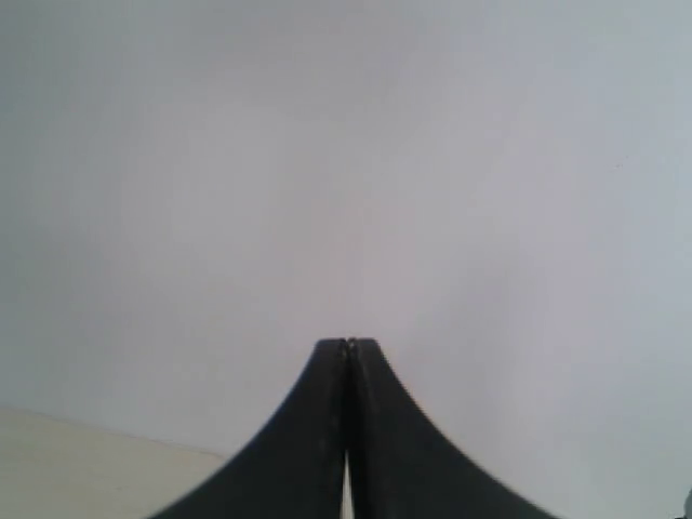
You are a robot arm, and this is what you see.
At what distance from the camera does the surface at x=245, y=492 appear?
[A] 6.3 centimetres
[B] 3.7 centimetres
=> A
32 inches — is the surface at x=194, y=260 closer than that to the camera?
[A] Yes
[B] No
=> A
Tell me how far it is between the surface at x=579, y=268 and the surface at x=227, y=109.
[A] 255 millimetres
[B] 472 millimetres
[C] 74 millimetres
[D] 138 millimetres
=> B
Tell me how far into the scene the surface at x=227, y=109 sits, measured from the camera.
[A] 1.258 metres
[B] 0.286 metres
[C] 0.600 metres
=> C
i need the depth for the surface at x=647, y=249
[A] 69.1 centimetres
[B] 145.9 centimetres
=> A
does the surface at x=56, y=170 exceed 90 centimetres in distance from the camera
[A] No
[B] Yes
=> A
